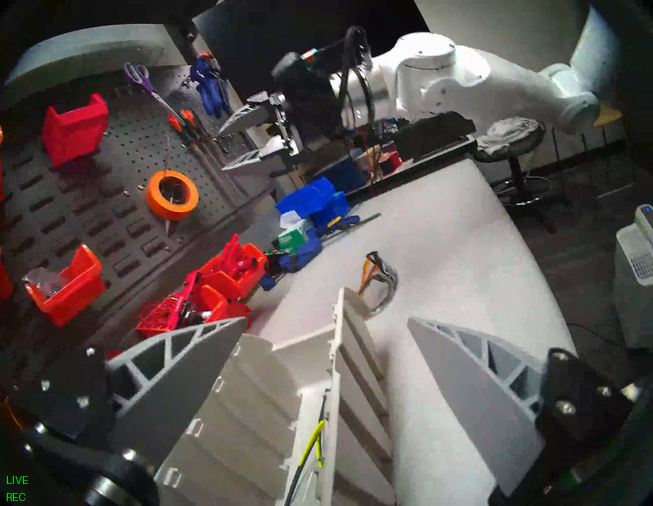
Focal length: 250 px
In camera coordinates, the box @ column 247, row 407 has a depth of 228 mm.
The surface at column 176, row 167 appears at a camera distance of 606 mm.
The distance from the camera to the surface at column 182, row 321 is 381 mm.
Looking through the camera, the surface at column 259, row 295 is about 679 mm away.
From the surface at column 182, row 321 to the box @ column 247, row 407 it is 222 mm.
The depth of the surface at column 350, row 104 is 295 mm.
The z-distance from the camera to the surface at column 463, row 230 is 430 mm.
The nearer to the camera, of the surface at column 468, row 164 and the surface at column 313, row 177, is the surface at column 468, row 164.
